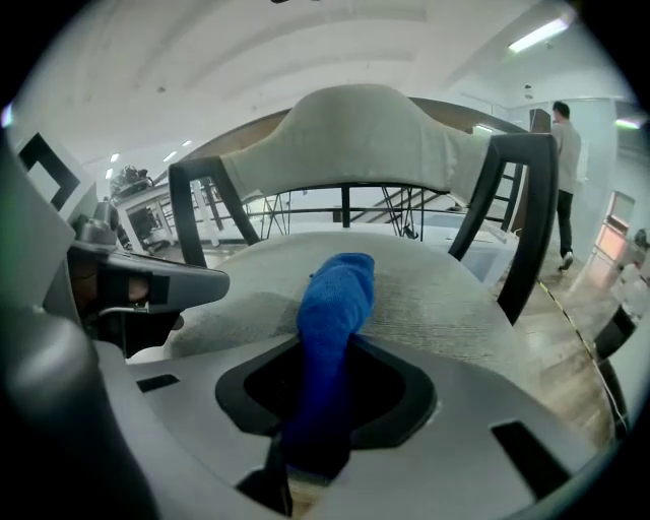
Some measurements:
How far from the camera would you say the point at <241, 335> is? 119 mm
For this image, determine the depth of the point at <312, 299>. 110 mm
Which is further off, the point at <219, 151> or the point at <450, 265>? The point at <219, 151>
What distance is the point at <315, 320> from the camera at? 99 mm
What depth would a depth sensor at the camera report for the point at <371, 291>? 128 mm
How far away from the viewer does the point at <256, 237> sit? 360 mm
